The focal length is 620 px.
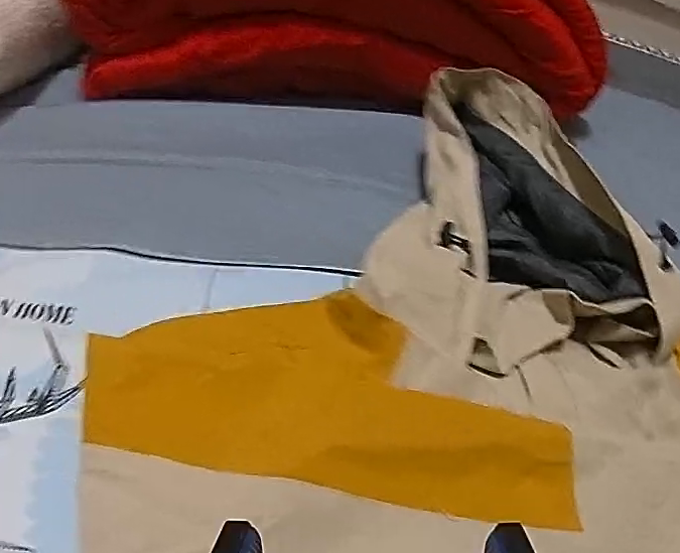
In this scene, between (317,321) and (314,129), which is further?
(314,129)

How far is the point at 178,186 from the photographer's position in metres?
0.511

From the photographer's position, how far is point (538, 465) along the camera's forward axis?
0.318m

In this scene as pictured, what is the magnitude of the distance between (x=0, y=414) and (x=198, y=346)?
0.431 ft

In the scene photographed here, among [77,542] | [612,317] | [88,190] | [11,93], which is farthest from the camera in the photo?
[11,93]

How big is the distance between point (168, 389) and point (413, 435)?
133mm

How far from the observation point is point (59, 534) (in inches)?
10.91

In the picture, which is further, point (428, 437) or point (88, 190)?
point (88, 190)

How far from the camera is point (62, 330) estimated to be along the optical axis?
37.9cm

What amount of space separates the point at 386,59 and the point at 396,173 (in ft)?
0.445

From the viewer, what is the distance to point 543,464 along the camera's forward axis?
12.55 inches

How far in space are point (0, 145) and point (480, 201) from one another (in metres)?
0.457

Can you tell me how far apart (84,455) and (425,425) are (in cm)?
18.2

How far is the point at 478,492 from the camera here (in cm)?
30.4

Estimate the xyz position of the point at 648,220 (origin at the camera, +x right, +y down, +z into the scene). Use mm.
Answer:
(309, -66, 570)

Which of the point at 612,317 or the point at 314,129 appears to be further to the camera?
the point at 314,129

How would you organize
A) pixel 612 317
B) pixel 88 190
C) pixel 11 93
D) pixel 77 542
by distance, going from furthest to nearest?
1. pixel 11 93
2. pixel 88 190
3. pixel 612 317
4. pixel 77 542

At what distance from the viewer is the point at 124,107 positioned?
0.602 metres

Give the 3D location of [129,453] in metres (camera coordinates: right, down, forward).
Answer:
(-0.108, 0.087, 0.290)

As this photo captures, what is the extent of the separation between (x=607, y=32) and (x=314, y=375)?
993 millimetres

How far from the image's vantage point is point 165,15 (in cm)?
56.6

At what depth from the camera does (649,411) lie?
1.196 feet

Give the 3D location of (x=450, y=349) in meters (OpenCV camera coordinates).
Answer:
(0.065, 0.042, 0.358)
